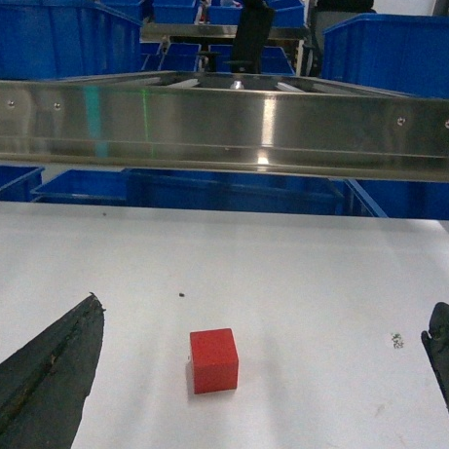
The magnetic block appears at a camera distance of 299 mm.
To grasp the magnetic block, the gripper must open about 36 mm.
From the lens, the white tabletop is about 471 mm away.
